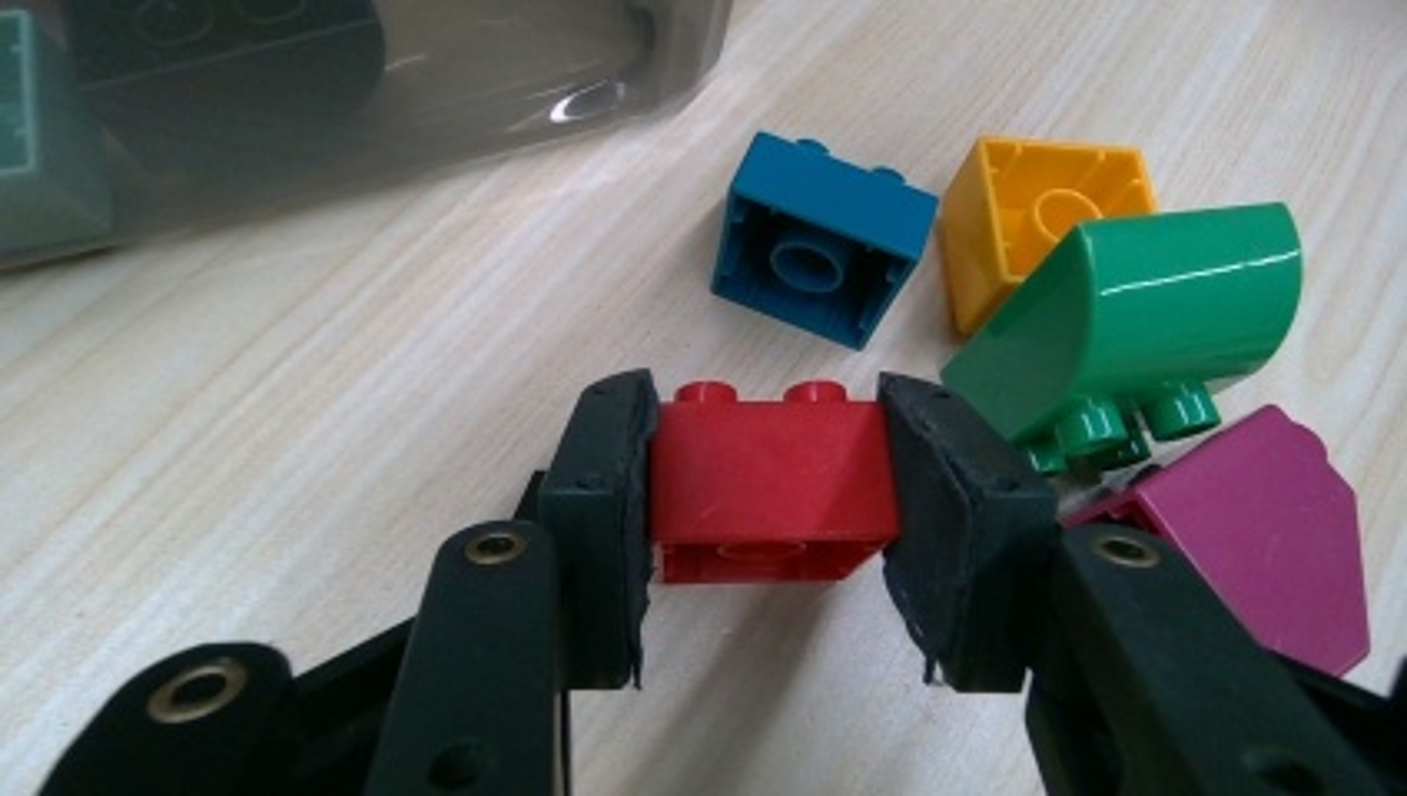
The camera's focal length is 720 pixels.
the blue brick at pixel [821, 233] grip opening:
0.032 metres
3D distance between the red brick at pixel [764, 482] and the orange brick at pixel [1036, 207]:
0.080 metres
closer to camera (the blue brick at pixel [821, 233] vs the red brick at pixel [764, 482]):
The red brick
